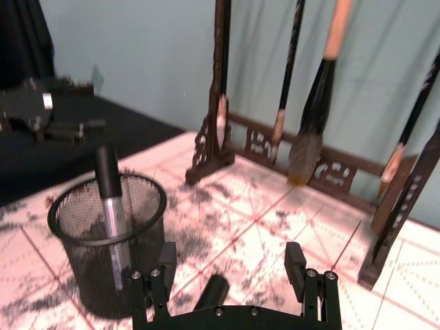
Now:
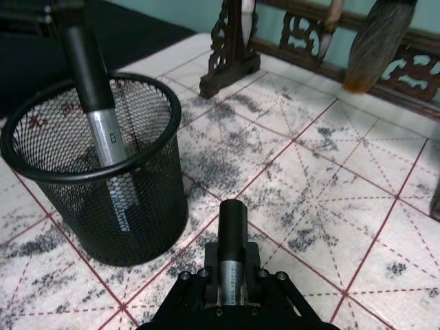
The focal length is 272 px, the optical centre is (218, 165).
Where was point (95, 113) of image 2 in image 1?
[109, 200]
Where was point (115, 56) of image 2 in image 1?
[119, 149]
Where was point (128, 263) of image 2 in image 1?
[118, 317]
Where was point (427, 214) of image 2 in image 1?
[356, 281]
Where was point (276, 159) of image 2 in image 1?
[241, 236]
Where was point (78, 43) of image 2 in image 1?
[104, 156]
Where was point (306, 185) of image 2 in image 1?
[263, 257]
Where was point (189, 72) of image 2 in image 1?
[177, 164]
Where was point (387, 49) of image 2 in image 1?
[309, 160]
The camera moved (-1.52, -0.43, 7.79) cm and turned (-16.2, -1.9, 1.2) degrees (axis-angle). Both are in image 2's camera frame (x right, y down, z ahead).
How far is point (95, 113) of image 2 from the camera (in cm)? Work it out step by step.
Same point in image 1: (109, 200)
Lens distortion: small
Without the rotation = (109, 200) rotated by (16.2, 1.9, -1.2) degrees = (119, 125)
Disparity in x = 119 - 95 = 24 px
Pixels from centre = 119 - 218 = -99 px
Depth = (focal length * move right - pixels from centre * move ahead) / disparity = (272 * (-1.52) - (-99) * 7.79) / 24 = (-413.44 - (-771.21)) / 24 = 357.77 / 24 = 14.9 cm
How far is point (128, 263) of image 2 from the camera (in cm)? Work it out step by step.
Same point in image 1: (118, 317)
Lens distortion: small
Without the rotation = (118, 317) rotated by (16.2, 1.9, -1.2) degrees = (140, 228)
Disparity in y = 228 - 263 = -35 px
Pixels from centre = 228 - 165 = 63 px
Depth = (focal length * move down - pixels from centre * move ahead) / disparity = (272 * (-0.43) - 63 * 7.79) / (-35) = (-116.96 - 490.77) / (-35) = -607.73 / (-35) = 17.4 cm
